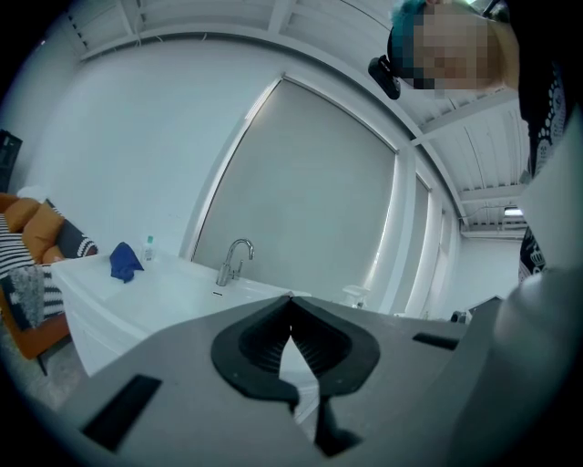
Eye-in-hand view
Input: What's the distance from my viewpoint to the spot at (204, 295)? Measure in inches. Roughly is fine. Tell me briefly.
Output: 20 in, roughly.
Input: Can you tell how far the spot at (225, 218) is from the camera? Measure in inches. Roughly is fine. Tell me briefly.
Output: I'd say 33 in.
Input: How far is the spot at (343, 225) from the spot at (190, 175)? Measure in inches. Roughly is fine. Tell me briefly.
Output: About 45 in.
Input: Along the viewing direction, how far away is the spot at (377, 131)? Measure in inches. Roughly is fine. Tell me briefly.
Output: The spot at (377, 131) sits about 50 in away.
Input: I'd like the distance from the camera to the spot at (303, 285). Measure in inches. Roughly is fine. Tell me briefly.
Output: It's roughly 40 in from the lens.
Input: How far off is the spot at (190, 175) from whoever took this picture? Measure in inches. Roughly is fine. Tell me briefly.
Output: I'd say 24 in.
